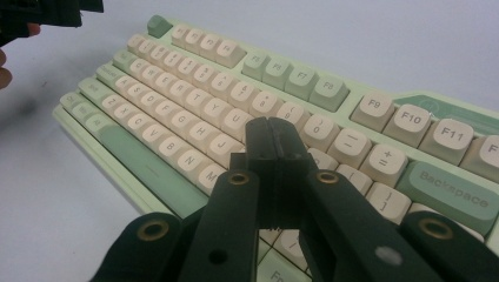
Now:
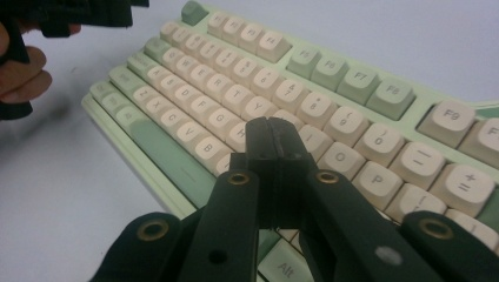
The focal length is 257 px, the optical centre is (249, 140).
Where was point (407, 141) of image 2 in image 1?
[341, 128]
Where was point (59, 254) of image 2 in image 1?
[31, 258]
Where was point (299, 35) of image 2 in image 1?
[258, 43]
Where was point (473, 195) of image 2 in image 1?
[389, 168]
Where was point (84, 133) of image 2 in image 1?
[56, 143]
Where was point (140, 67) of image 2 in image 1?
[108, 78]
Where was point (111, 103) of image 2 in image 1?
[80, 112]
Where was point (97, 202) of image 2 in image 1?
[69, 206]
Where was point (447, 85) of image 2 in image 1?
[384, 81]
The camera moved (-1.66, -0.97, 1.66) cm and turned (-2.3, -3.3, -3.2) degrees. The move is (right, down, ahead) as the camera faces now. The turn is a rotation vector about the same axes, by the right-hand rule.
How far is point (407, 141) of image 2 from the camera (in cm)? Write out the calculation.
Same point in image 1: (341, 128)
Lens distortion: small
Without the rotation = (341, 128) rotated by (2.3, 3.3, 3.2) degrees = (359, 123)
Disparity in x = 359 − 407 = -48 px
Pixels from centre = 359 − 249 = 110 px
Depth = (focal length × move right − pixels from centre × move ahead) / disparity = (257 × (-1.66) − 110 × 1.66) / (-48) = (-426.62 − 182.6) / (-48) = -609.22 / (-48) = 12.7 cm
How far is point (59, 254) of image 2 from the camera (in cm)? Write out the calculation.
Same point in image 1: (31, 258)
Lens distortion: small
Without the rotation = (31, 258) rotated by (2.3, 3.3, 3.2) degrees = (53, 230)
Disparity in y = 230 − 254 = -24 px
Pixels from centre = 230 − 140 = 90 px
Depth = (focal length × move down − pixels from centre × move ahead) / disparity = (257 × (-0.97) − 90 × 1.66) / (-24) = (-249.29 − 149.4) / (-24) = -398.69 / (-24) = 16.6 cm
